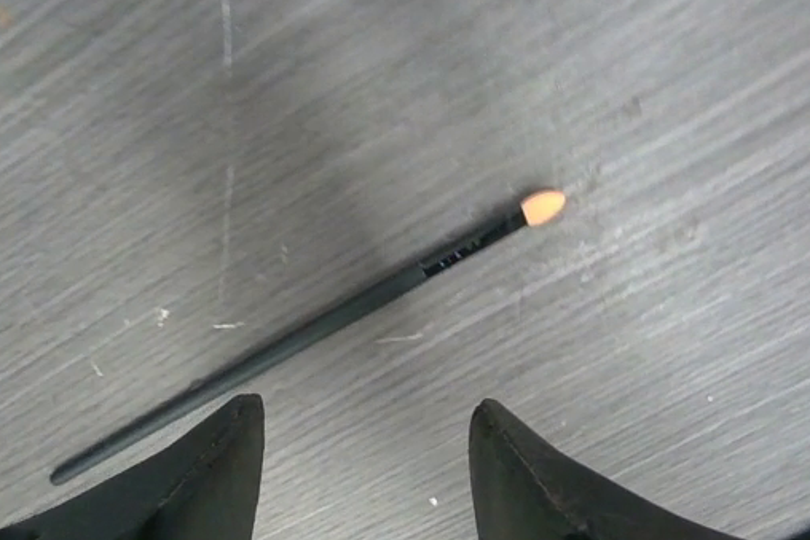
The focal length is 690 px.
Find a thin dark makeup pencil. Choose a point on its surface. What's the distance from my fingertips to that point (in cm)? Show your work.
Where the fingertips would meet: at (361, 414), depth ~ 14.9 cm
Thin dark makeup pencil: at (499, 226), depth ~ 18.1 cm
Forward = object depth - fingertip depth = 18.1 - 14.9 = 3.2 cm
Right of the fingertips ~ 3.5 cm
Down from the fingertips ~ -4.5 cm
Total distance = sqrt(forward**2 + right**2 + down**2) = sqrt(3.2**2 + 3.5**2 + (-4.5)**2) = 6.5 cm
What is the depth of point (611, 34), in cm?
16.6
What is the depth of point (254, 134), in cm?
17.4
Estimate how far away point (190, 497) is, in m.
0.090
